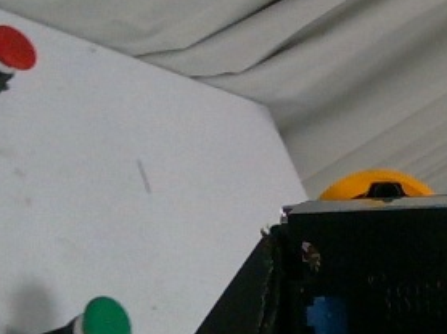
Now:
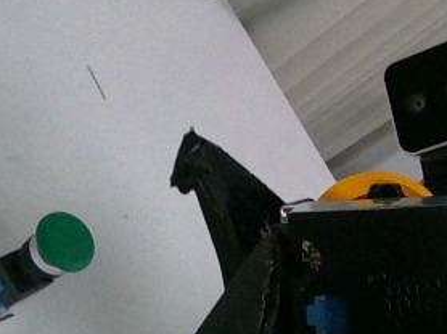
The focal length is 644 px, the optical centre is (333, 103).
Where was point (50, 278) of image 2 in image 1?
out of view
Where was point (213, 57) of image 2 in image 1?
[249, 161]
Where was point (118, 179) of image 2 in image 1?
[152, 270]
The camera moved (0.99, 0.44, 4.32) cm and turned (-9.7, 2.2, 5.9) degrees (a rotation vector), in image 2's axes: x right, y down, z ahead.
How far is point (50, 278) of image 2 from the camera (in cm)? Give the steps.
Match in image 1: out of view, so can't triangulate
Depth by eye ≈ 37.6 cm
